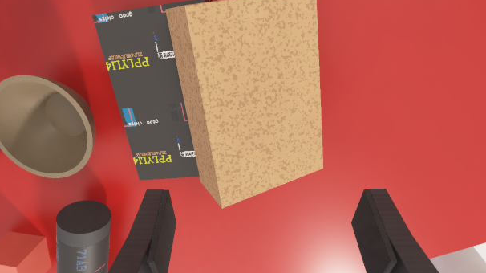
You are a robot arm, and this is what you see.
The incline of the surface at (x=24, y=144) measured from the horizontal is 64 deg.
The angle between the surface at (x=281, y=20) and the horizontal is 32 deg.
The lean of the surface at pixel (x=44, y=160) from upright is 25 deg.
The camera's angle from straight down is 24 deg.
